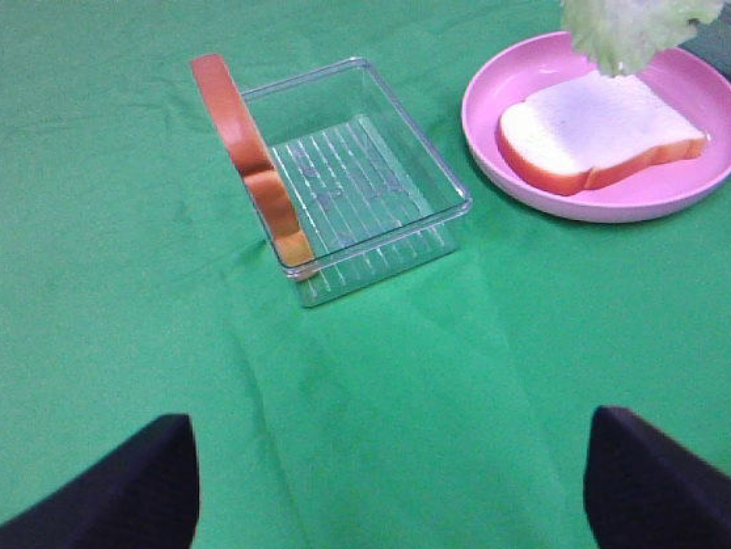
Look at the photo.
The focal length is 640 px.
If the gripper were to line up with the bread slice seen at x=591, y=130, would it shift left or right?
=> Pretty sure it's right.
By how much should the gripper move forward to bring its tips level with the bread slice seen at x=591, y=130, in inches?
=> About 15.6 in along the axis.
